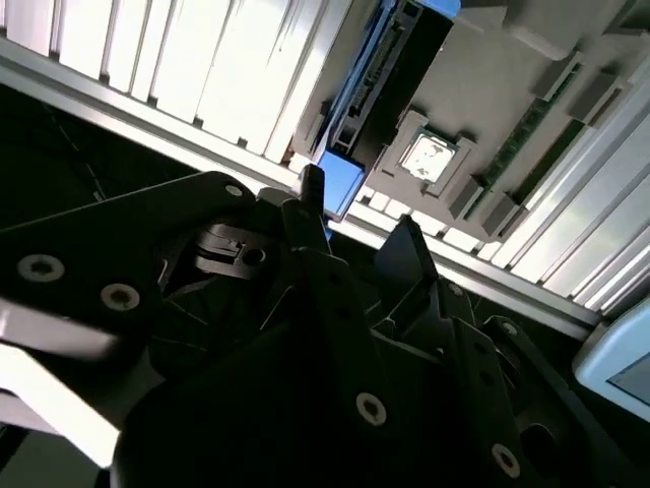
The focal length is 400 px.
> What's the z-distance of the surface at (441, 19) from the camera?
Approximately 154 mm.
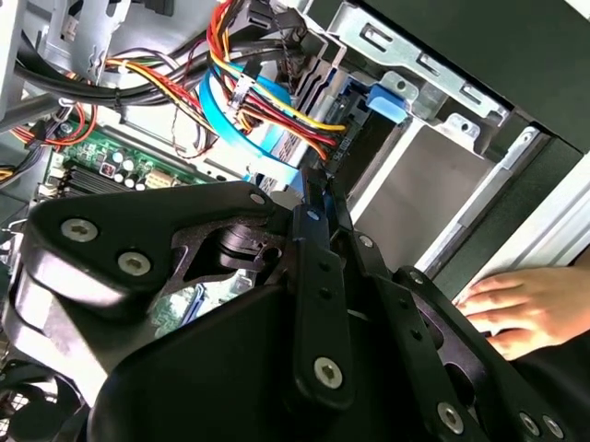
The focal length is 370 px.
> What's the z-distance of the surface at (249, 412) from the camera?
Approximately 60 mm.
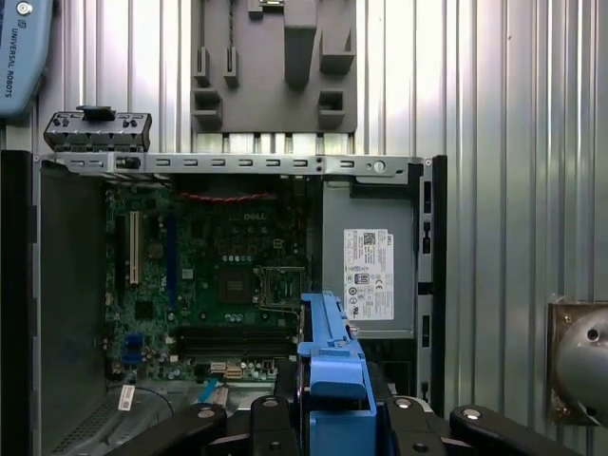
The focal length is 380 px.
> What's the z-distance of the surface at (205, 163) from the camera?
Approximately 300 mm.
